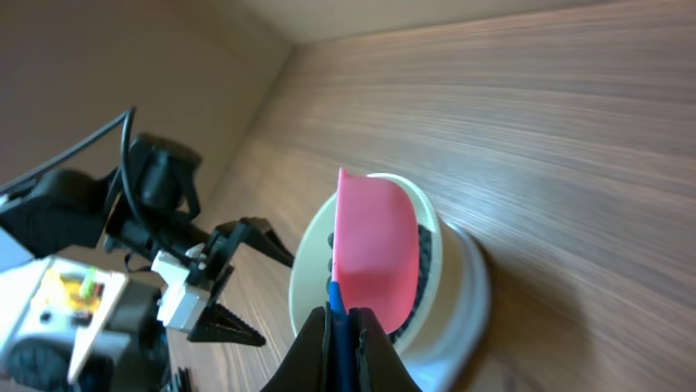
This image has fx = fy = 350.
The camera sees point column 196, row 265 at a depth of 310 mm.
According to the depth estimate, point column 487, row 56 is 412 mm from the camera.
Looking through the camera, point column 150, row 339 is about 2313 mm away.
